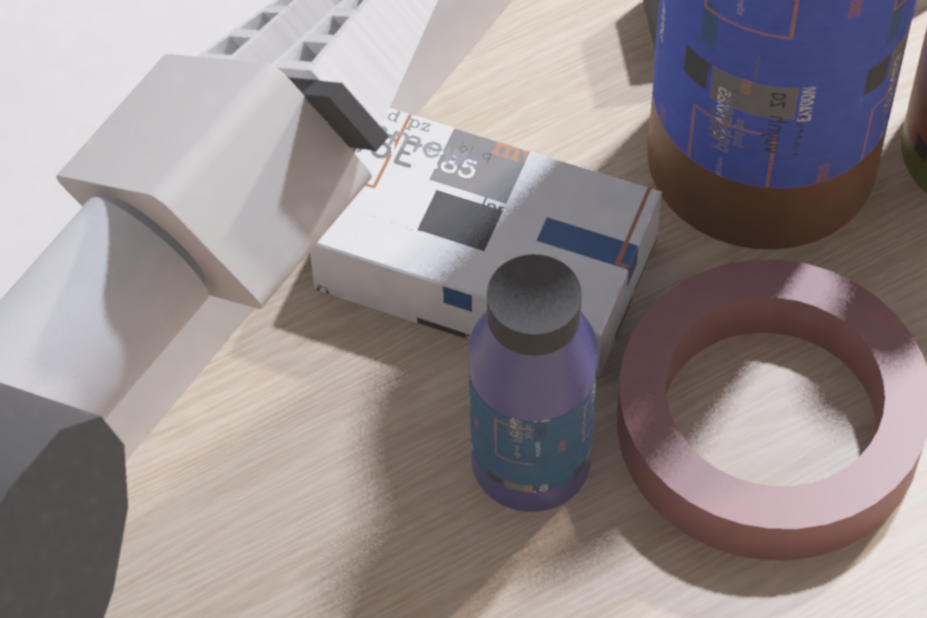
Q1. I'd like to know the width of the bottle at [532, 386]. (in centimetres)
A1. 4.1 cm, roughly.

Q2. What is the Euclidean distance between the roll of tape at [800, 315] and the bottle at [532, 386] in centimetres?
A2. I get 13.6 cm.

